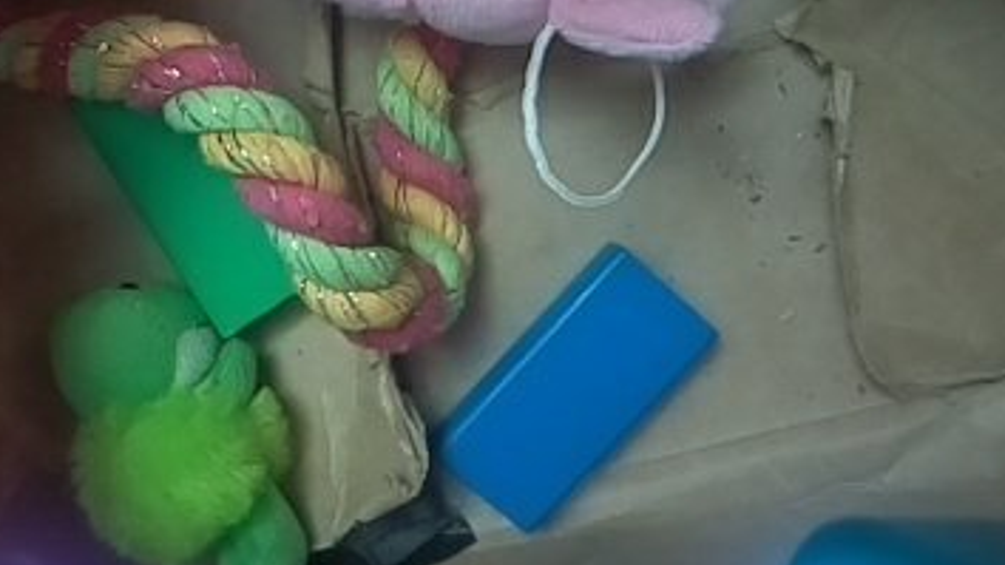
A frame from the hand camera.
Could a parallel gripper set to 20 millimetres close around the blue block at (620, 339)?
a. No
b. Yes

a

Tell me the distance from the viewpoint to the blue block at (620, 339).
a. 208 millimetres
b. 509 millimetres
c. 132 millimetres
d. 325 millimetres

a

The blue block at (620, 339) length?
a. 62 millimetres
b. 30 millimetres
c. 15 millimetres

a

